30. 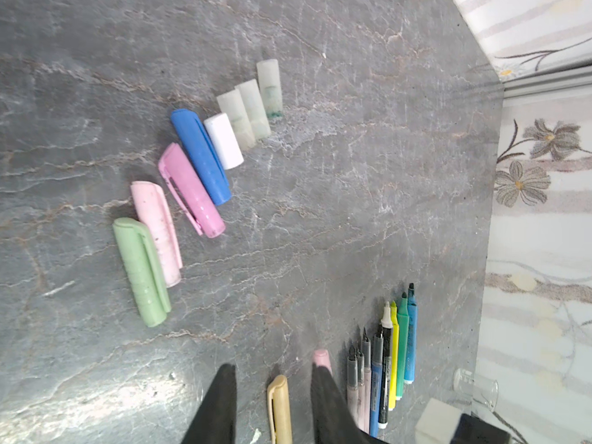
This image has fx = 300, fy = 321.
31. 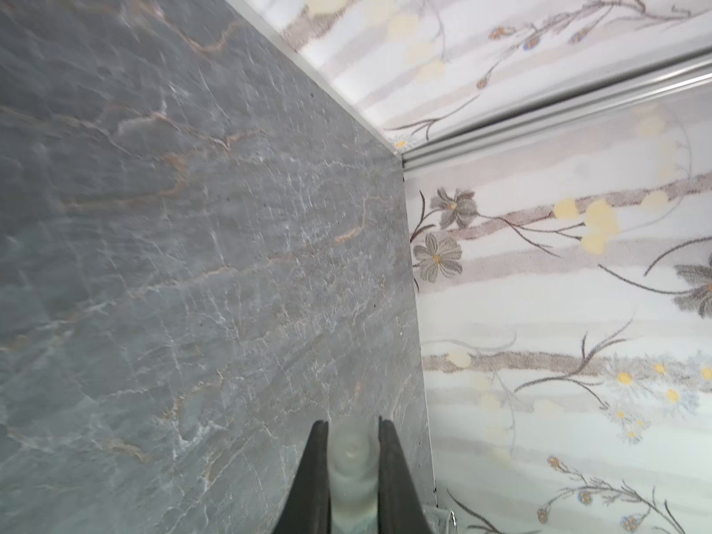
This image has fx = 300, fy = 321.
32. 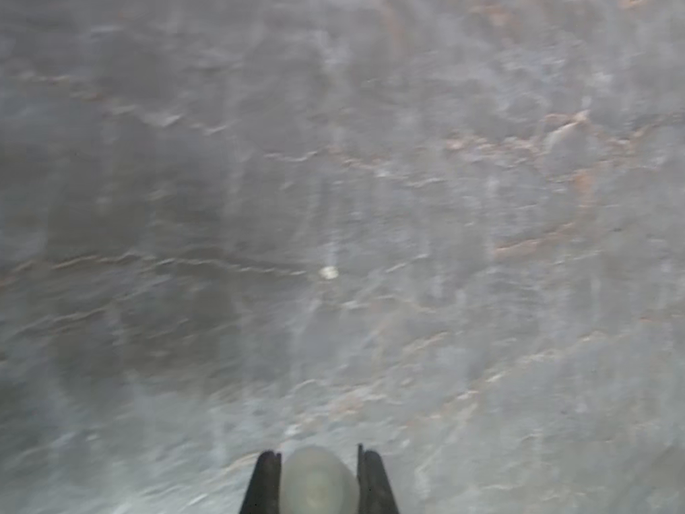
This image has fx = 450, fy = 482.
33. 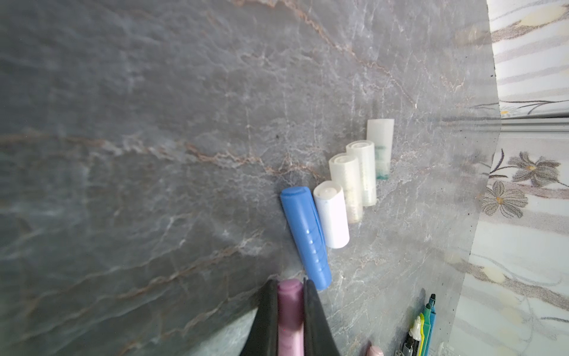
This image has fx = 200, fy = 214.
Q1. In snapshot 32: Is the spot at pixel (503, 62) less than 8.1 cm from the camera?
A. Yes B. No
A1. B

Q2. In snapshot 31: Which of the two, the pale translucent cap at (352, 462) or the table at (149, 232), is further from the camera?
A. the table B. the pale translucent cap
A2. A

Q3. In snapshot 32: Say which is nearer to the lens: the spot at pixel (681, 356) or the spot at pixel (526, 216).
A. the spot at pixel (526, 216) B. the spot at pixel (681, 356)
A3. A

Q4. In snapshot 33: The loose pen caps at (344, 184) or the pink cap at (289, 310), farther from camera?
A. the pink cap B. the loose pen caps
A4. B

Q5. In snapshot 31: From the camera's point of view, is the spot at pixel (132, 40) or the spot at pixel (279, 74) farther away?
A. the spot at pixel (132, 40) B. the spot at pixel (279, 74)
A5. B

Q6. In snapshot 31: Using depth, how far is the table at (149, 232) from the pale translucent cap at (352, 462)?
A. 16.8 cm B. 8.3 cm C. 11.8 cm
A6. A

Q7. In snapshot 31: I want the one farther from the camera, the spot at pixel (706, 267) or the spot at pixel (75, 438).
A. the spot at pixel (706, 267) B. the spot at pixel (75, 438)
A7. A

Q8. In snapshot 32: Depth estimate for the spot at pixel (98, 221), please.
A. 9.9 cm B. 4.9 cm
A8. A

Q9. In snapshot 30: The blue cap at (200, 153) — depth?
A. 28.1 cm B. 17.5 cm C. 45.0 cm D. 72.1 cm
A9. B

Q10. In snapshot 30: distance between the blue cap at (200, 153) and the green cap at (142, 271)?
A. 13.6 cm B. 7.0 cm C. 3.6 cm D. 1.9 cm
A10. B

